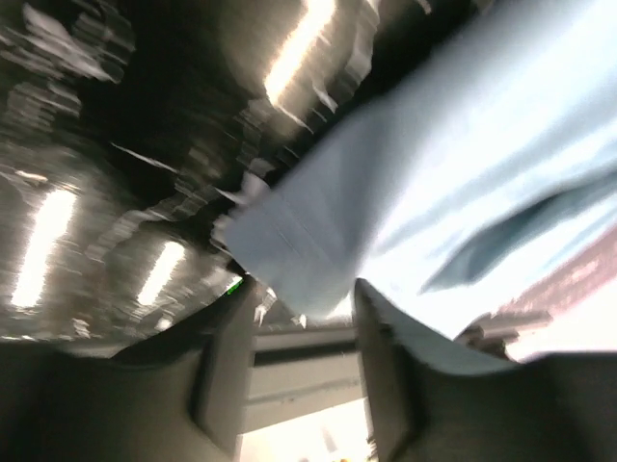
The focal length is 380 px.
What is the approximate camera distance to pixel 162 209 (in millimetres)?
107

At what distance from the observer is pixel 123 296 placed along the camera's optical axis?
0.420ft

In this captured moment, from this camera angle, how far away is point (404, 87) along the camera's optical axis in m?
0.112

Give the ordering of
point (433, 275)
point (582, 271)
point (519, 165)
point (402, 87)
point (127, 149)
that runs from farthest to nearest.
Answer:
point (582, 271), point (433, 275), point (519, 165), point (402, 87), point (127, 149)

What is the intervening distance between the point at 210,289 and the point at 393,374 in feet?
0.291

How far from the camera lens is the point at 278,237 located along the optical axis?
0.134 m

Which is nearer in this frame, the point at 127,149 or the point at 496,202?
the point at 127,149

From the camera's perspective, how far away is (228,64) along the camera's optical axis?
0.276 feet

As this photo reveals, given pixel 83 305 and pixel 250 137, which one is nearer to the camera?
pixel 250 137

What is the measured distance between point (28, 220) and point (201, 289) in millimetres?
65

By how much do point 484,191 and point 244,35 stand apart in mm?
122

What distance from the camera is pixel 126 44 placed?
72 millimetres

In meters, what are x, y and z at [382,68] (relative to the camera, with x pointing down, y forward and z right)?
(-0.046, 0.103, 0.020)

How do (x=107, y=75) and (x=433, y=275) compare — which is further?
(x=433, y=275)

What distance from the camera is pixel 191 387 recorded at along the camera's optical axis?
7.0cm

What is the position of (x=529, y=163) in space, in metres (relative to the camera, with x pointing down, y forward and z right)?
(-0.030, 0.157, 0.093)

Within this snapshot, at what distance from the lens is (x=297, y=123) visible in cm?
10.5

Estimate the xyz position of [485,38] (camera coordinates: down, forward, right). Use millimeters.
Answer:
(-57, 107, 50)

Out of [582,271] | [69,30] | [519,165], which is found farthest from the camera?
[582,271]

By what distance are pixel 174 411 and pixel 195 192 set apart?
0.062 meters

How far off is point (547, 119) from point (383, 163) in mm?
70

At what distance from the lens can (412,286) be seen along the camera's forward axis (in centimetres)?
20.6
